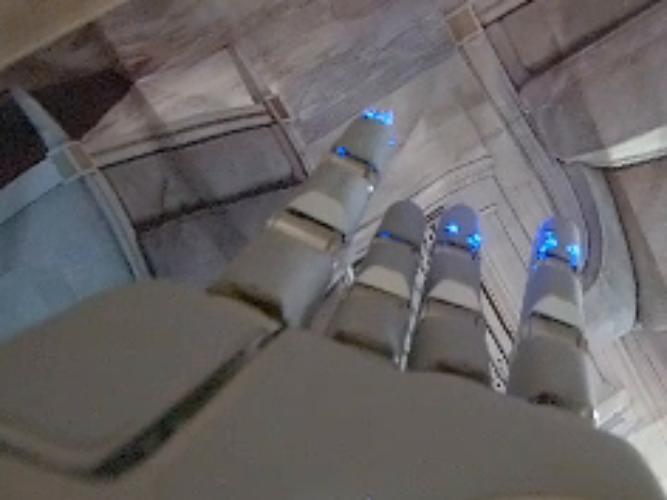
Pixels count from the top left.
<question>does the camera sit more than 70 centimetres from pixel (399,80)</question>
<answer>No</answer>
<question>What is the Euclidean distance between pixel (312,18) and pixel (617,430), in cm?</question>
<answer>47.2 centimetres</answer>
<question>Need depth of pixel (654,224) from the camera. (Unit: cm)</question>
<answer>49.9 centimetres</answer>
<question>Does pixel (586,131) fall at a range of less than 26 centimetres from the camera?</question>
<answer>No</answer>
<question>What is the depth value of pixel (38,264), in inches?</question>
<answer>23.5 inches</answer>
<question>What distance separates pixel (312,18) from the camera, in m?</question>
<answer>0.554 metres</answer>
